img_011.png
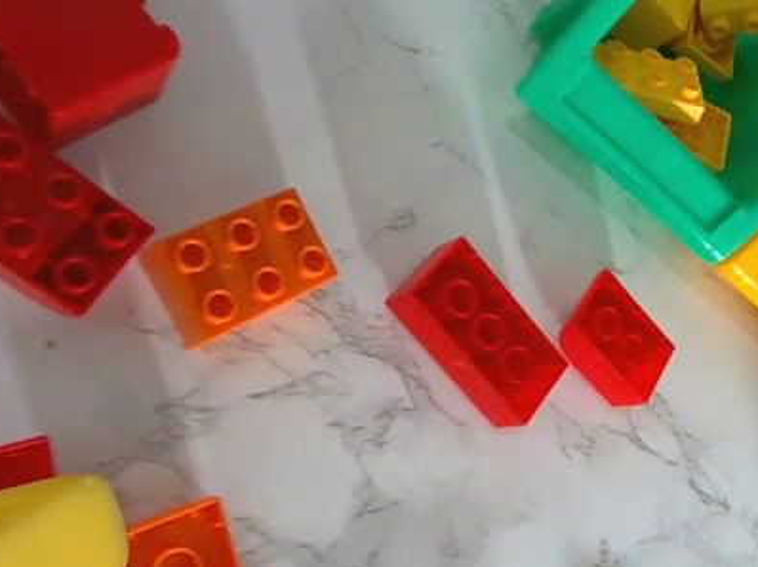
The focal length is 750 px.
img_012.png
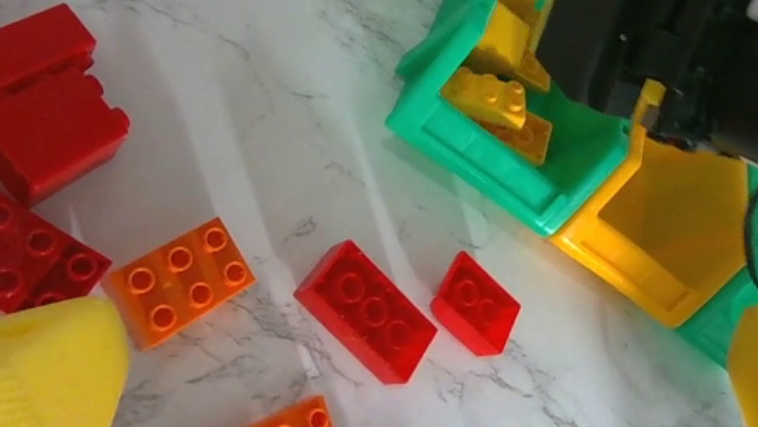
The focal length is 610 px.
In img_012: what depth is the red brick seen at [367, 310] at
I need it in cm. About 27.8 centimeters
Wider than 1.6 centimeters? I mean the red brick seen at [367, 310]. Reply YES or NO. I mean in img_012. YES
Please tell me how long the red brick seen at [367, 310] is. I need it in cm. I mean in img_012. About 6.7 centimeters
